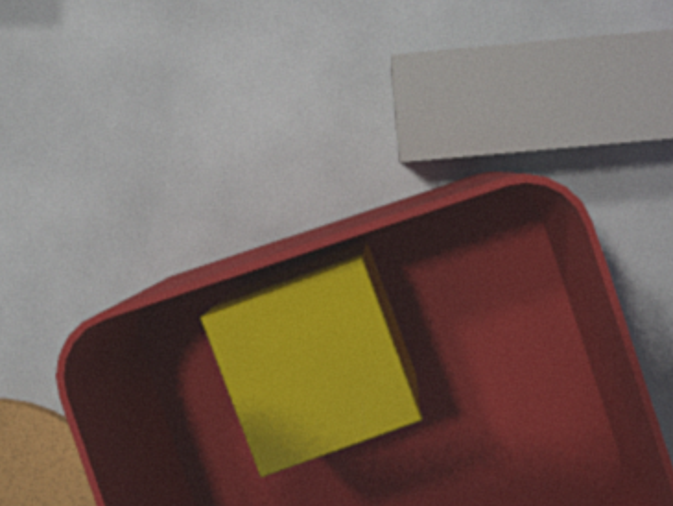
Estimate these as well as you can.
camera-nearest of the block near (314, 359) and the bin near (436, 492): the block
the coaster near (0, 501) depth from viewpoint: 27.1 centimetres
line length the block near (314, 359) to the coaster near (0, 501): 13.3 centimetres
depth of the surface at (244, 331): 21.1 centimetres
